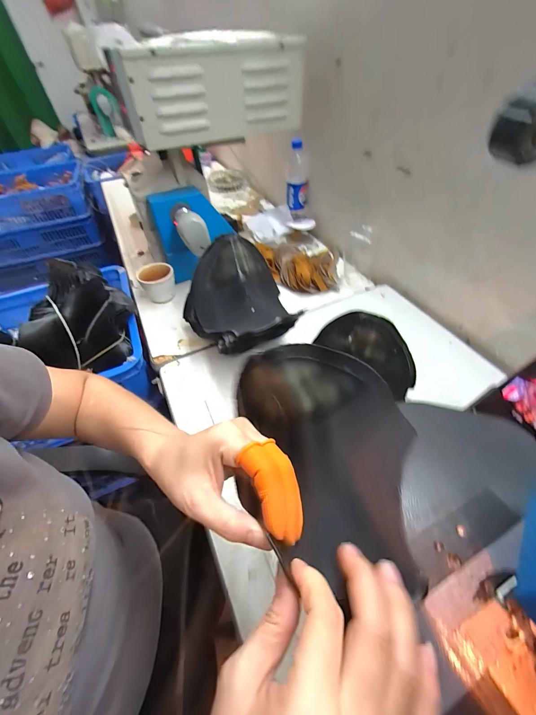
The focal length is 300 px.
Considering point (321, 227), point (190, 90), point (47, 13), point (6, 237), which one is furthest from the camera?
point (47, 13)

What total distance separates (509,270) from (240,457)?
0.517 meters

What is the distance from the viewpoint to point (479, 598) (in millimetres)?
189

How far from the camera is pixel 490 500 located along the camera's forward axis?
230mm

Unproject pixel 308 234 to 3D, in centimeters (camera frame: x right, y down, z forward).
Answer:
(12.0, -36.8, 88.6)

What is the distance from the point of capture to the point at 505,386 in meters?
0.367

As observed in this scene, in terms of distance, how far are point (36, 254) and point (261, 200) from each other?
1.078m

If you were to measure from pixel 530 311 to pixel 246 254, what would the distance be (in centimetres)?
45.5

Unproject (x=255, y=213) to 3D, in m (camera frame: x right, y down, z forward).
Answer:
(-0.042, -0.488, 1.004)

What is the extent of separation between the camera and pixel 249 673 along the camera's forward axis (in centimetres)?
14.4

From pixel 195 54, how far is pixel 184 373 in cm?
52.5

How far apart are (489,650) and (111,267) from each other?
0.935 metres

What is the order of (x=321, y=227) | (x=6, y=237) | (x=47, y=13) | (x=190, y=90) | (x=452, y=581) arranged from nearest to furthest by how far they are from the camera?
(x=452, y=581), (x=190, y=90), (x=321, y=227), (x=6, y=237), (x=47, y=13)

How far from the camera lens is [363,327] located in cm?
43.1

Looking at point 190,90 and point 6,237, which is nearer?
point 190,90

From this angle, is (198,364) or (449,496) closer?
(449,496)

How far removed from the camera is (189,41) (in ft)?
1.527

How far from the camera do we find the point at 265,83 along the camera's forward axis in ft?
1.768

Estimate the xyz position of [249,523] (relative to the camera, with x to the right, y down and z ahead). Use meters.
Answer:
(-0.011, 0.103, 0.184)

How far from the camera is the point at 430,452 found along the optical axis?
0.822 feet

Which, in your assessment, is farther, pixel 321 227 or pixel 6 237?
pixel 6 237

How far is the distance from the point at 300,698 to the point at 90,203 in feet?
5.579

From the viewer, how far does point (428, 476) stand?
240 millimetres
